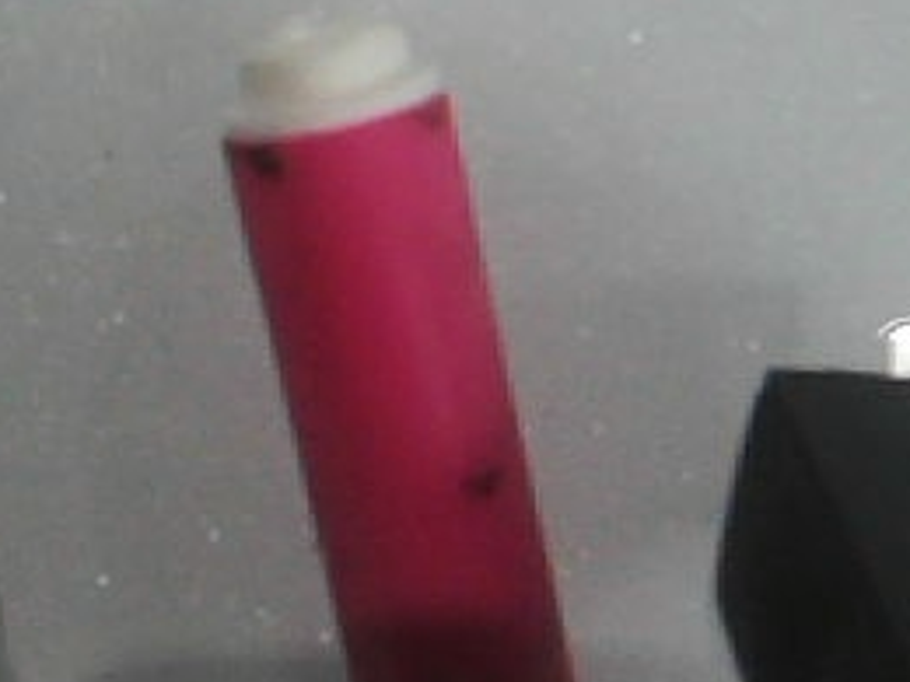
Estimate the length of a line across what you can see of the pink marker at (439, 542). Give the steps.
True size ≈ 1.5 cm
Edges: (328, 568), (539, 519)
Size in the image = √((539 − 328)² + (568 − 519)²) = 217 px
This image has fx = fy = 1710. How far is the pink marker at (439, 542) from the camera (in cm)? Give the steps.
Depth = focal length × true size ÷ size in the image = 1710 × 1.5 ÷ 217 = 11.8 cm
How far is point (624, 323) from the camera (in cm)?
12.9
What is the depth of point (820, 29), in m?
0.127
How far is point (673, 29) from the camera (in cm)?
12.7
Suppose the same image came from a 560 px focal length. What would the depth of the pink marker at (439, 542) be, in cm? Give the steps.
Depth = focal length × true size ÷ size in the image = 560 × 1.5 ÷ 217 = 3.9 cm
